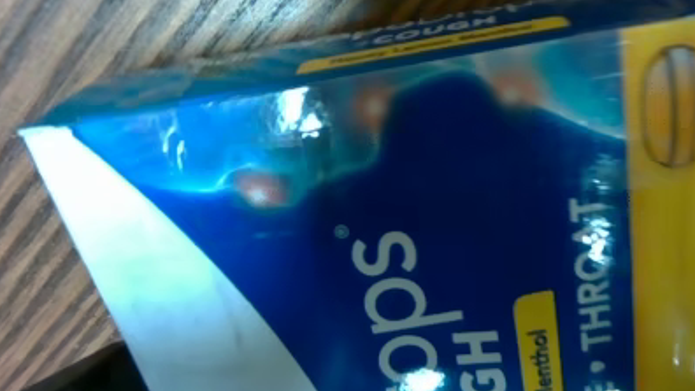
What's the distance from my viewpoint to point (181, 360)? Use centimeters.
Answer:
8.0 centimeters or so.
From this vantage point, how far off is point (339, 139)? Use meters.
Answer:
Estimated at 0.065 meters.
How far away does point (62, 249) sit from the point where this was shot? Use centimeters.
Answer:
Depth: 10.8 centimeters.
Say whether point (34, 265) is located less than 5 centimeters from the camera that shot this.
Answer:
No
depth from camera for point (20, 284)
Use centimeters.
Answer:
Roughly 11.3 centimeters from the viewpoint.
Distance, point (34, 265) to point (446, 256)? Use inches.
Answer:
Looks like 3.1 inches.
